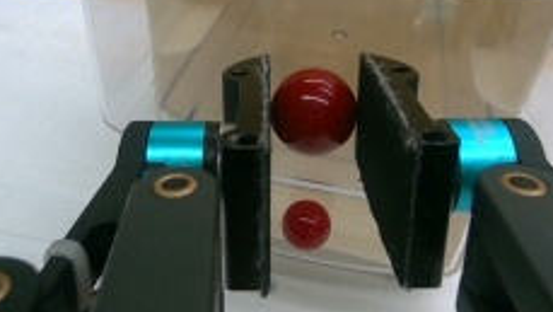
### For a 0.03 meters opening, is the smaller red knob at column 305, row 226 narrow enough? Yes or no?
yes

